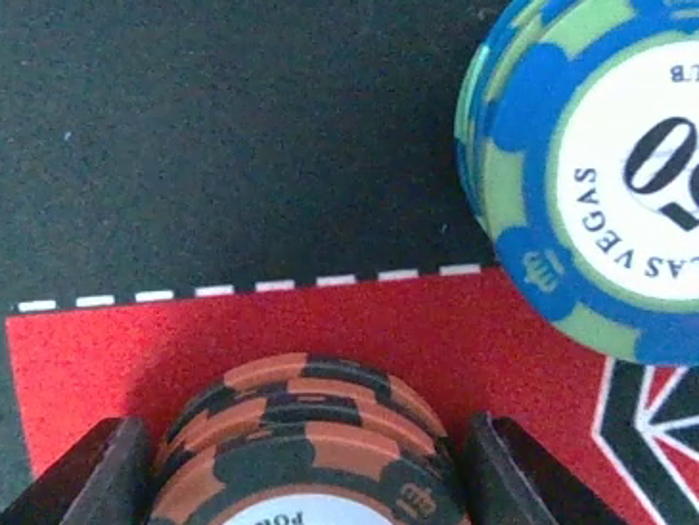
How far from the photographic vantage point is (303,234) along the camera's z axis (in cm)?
9.2

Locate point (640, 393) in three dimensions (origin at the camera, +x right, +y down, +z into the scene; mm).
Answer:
(36, 16, 99)

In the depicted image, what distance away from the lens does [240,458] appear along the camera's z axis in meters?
0.081

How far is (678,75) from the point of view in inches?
2.83

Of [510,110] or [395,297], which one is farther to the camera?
[395,297]

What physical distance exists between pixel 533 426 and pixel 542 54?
0.050 meters

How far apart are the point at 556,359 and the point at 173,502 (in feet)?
0.167

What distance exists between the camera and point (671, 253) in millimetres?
76

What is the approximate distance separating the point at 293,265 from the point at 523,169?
1.26 inches

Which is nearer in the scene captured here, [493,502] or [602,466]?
[493,502]

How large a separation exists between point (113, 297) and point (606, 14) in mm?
65

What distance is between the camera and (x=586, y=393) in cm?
9.9

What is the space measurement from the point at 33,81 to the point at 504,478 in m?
0.069

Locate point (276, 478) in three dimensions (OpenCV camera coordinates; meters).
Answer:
(-0.008, 0.023, 0.082)

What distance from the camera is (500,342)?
96 millimetres

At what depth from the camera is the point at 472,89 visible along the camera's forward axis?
0.082m

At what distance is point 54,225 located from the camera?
0.091 metres

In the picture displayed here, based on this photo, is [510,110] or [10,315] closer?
[510,110]

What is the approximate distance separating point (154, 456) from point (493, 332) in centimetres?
4.6

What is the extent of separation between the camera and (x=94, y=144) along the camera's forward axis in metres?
0.089

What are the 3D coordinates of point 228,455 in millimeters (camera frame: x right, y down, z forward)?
(-13, 20, 81)
